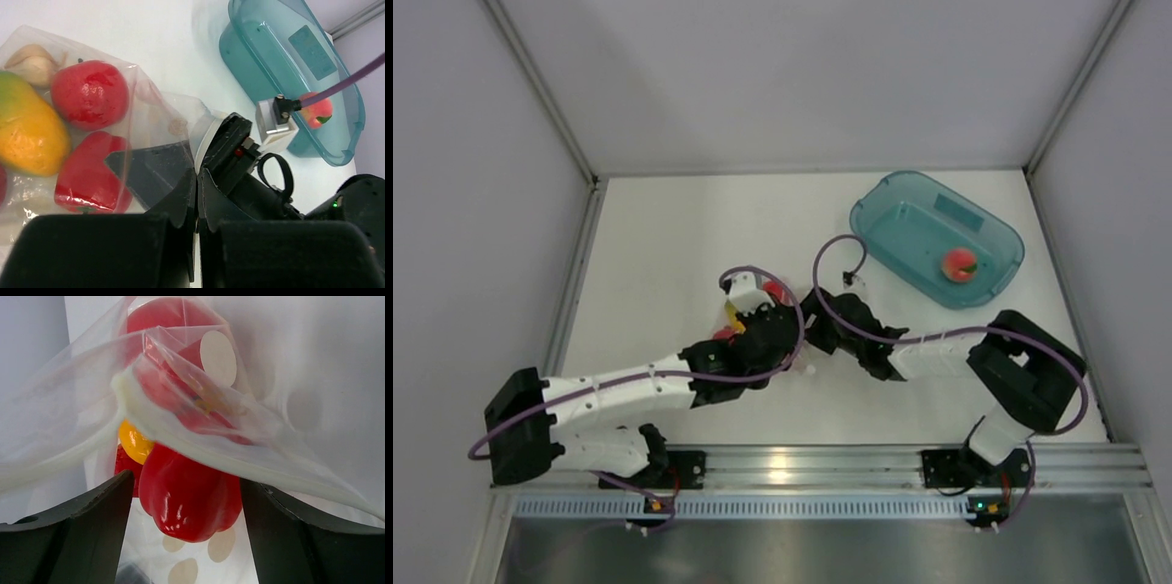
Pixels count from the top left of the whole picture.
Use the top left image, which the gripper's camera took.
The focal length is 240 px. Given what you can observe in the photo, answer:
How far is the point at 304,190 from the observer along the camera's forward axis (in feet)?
1.56

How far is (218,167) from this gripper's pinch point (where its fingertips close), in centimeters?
3.2

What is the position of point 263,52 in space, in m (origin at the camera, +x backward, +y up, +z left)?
(-0.513, 0.201, -0.150)

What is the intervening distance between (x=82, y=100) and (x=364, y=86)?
0.73 meters

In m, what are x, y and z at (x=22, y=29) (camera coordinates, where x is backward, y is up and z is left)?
(-0.272, 0.135, 0.202)

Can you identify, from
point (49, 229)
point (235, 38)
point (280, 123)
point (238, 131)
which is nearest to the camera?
point (49, 229)

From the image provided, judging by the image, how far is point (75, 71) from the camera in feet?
0.72

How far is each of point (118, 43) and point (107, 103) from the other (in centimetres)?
14.7

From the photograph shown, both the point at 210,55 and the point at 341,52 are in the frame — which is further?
the point at 341,52

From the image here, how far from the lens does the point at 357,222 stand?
12.1 centimetres

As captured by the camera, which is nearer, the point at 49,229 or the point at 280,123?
the point at 49,229

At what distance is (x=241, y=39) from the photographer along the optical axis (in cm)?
36.1

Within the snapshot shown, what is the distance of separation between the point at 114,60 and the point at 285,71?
0.39m

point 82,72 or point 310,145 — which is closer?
point 82,72

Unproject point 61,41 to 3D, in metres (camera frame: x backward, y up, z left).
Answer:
(-0.290, 0.129, 0.167)

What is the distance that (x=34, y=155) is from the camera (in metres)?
0.20

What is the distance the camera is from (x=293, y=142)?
1.463ft

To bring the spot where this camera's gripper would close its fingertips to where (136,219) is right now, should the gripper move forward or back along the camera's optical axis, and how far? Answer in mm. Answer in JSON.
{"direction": "back", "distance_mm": 115}

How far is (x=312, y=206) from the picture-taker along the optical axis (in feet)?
1.56

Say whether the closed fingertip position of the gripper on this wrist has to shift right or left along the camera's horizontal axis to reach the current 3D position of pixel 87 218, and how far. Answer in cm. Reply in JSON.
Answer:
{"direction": "left", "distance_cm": 1.7}

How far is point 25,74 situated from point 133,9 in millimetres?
213

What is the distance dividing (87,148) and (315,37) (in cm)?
51.7

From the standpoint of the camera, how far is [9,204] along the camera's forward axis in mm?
209

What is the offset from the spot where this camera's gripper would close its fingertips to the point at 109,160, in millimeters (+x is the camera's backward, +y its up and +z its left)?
(-49, 6, 73)

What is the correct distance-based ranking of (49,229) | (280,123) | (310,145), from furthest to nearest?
(310,145)
(280,123)
(49,229)

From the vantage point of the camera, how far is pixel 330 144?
19.27 inches
